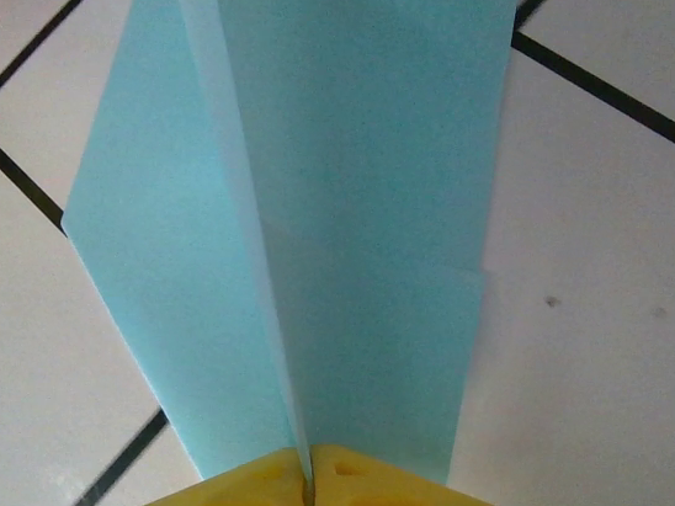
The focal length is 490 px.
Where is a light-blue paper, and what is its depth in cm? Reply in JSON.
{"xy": [278, 207], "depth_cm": 10.8}
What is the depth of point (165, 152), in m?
0.12
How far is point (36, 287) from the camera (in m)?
0.12
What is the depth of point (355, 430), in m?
0.10
